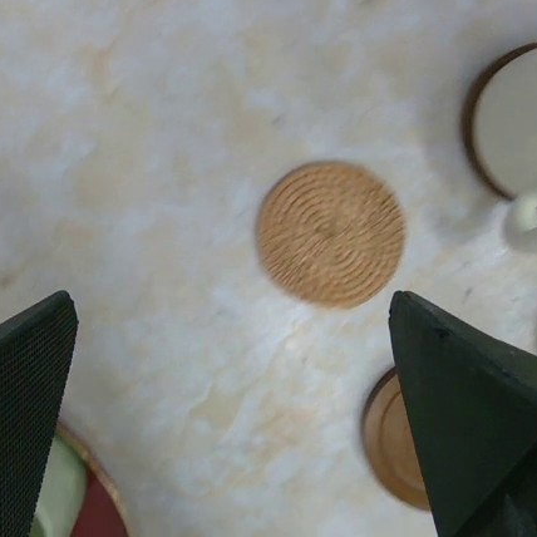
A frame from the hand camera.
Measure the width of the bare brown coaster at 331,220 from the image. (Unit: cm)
9.9 centimeters.

